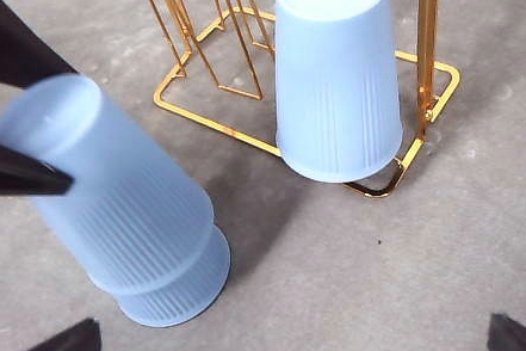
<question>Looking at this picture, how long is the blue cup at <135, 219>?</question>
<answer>In the real world, the longest dimension of the blue cup at <135, 219> is about 0.164 meters.</answer>
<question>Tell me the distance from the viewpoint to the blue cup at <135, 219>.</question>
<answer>Measured from the camera, the blue cup at <135, 219> is 0.273 meters away.</answer>
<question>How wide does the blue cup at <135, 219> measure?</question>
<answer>The real-world width of the blue cup at <135, 219> is close to 0.070 meters.</answer>
